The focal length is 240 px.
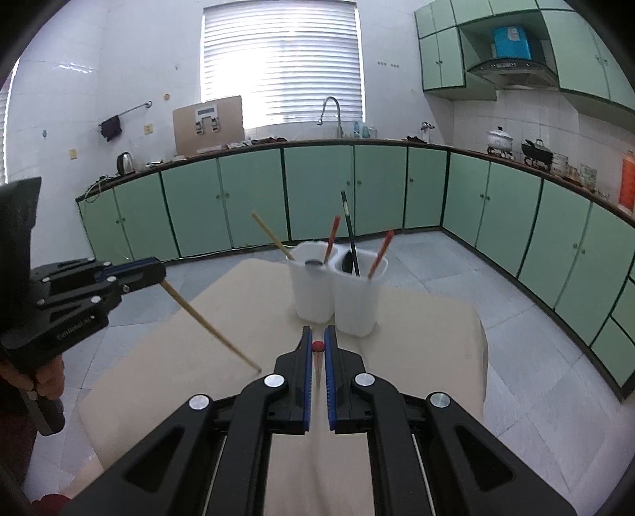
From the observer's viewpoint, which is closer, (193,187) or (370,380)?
(370,380)

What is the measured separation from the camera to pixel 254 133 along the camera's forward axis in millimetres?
1818

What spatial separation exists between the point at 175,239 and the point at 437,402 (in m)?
1.914

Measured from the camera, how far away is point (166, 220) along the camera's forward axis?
151.3cm

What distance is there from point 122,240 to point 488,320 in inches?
100.18

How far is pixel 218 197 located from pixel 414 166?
1489 millimetres

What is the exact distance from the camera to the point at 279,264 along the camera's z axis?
1.977ft

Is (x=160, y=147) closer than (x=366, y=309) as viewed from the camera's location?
No

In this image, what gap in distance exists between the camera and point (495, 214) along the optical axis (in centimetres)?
134.6

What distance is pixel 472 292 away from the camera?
1.256 meters

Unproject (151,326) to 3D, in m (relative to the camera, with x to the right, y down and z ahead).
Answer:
(-0.928, 0.314, 1.109)

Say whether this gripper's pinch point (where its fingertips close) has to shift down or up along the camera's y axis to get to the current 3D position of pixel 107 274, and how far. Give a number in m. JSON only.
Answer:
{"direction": "up", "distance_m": 0.033}

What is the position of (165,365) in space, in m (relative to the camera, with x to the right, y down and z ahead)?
(-0.256, 0.160, 0.331)

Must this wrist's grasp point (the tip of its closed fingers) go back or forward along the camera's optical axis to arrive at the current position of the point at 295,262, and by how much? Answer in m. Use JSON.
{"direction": "forward", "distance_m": 0.232}

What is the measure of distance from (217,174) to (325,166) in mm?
734

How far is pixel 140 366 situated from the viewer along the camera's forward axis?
32.0 centimetres

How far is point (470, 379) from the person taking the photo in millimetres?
285

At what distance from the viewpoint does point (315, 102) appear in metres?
1.780

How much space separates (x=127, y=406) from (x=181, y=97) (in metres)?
2.261

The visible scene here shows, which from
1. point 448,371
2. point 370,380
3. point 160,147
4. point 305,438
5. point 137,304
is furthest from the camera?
point 160,147

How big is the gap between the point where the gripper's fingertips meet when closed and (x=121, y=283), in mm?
142

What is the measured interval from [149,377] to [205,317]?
169mm

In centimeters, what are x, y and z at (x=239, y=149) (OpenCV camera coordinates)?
(-50.8, -79.3, 140.1)

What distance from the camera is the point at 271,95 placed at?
167.0 cm

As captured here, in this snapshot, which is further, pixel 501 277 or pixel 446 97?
pixel 446 97

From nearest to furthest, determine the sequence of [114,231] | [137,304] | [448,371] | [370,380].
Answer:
[370,380], [448,371], [137,304], [114,231]

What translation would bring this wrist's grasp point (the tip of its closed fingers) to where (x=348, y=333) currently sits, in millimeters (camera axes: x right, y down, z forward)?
(50, 68, 266)
